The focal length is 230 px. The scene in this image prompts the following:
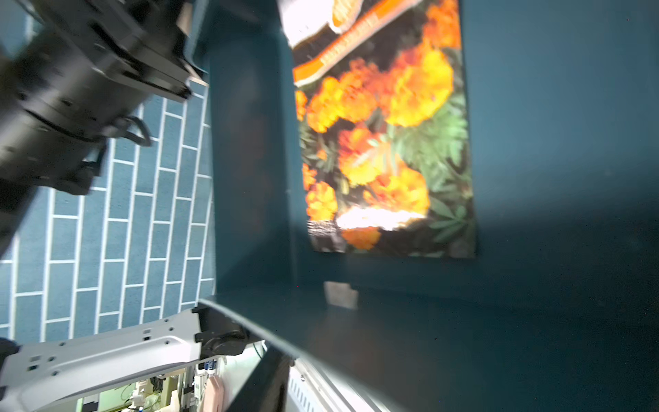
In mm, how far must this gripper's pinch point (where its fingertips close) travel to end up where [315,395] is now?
353

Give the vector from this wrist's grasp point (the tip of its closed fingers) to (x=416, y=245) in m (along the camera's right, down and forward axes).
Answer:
(0.039, -0.037, 0.013)

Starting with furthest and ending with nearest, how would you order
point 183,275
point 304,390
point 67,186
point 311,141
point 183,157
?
point 183,275 → point 183,157 → point 304,390 → point 67,186 → point 311,141

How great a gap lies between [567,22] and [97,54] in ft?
0.657

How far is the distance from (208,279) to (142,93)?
24.79 inches

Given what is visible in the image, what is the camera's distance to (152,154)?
0.549m

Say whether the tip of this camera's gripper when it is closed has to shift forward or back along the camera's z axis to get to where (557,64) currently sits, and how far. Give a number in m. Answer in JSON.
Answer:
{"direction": "back", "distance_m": 0.024}

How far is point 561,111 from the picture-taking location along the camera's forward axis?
0.071m

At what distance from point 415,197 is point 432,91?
4.3 centimetres

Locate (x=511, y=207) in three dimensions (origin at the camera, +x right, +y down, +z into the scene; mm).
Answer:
(64, -2, 83)

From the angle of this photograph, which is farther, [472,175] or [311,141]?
[311,141]

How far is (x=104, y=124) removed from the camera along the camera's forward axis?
16.2 cm

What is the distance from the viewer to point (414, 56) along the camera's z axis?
4.16 inches

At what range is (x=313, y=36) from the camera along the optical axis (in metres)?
0.146

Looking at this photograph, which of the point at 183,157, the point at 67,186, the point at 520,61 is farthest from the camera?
the point at 183,157

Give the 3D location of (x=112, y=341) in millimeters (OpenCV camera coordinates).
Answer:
(-290, 157, 304)

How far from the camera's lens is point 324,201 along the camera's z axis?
148mm

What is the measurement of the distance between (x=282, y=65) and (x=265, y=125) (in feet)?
0.148

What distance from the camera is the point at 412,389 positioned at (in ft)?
0.155

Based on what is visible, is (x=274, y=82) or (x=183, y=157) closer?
(x=274, y=82)

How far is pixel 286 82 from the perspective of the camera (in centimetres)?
16.8

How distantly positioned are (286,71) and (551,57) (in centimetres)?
14.8

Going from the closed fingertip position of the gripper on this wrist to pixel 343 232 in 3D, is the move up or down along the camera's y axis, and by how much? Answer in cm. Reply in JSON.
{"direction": "up", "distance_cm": 4.0}

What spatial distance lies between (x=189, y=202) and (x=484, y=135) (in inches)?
27.02

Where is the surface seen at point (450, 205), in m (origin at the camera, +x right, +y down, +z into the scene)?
(0.049, -0.003, 0.097)

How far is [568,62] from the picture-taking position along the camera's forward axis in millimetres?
69

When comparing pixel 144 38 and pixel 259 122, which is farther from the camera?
pixel 259 122
